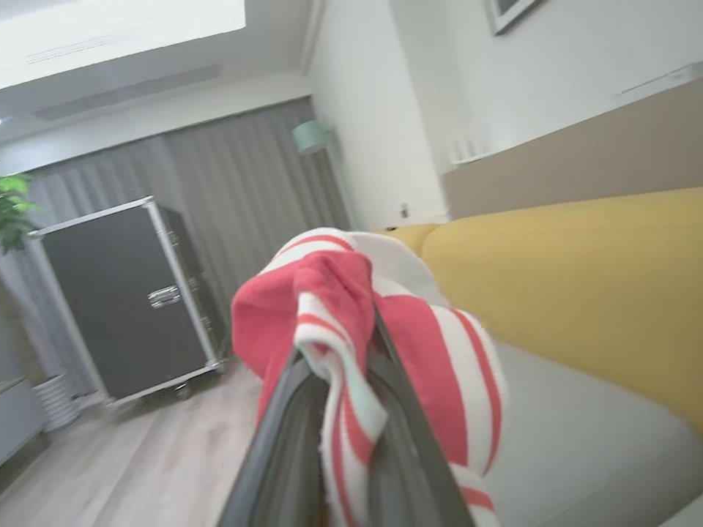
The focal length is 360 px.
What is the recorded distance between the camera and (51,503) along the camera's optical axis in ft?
4.949

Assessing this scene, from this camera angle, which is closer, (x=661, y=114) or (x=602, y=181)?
(x=661, y=114)

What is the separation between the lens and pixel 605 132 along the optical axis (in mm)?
1008

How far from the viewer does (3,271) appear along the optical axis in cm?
263.5

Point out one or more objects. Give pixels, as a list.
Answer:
- garment [422,351]

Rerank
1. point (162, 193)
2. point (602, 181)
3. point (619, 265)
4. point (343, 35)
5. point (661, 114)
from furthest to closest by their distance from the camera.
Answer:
point (162, 193) > point (343, 35) > point (602, 181) > point (661, 114) > point (619, 265)

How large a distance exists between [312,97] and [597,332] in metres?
3.515

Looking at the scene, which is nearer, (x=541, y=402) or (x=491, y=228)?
(x=541, y=402)

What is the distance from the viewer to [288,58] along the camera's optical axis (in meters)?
3.454

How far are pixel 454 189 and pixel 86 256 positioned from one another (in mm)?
2194

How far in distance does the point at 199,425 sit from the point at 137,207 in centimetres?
137.8

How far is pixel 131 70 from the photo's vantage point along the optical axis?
280.0 cm

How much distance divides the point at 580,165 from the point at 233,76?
129.90 inches

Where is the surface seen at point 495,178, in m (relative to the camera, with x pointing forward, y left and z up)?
(1.499, -0.592, 0.350)

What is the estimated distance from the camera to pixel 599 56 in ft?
3.701

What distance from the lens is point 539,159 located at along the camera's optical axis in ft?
4.126

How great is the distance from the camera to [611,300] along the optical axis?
74.7 centimetres

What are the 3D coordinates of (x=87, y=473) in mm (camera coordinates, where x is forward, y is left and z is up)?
(1704, 1361, -1087)
